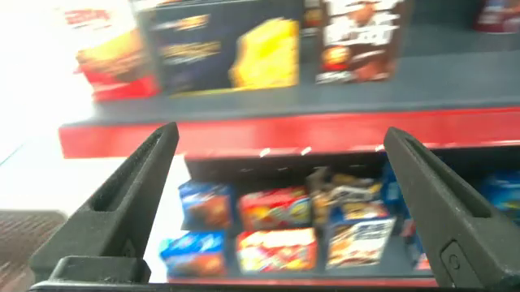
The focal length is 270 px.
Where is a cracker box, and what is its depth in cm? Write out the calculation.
Location: (275, 251)
Edges: (237, 253), (317, 248)
Apparent size = √((317 − 237)² + (253 − 248)²) = 80 px
True size ≈ 16.2 cm
Depth = focal length × true size ÷ apparent size = 270 × 16.2 ÷ 80 = 54.7 cm
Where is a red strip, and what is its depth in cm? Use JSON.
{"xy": [331, 133], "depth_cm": 30.1}
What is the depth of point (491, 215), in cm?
8.0
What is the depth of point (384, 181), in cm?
63.3
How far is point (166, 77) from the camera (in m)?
0.344
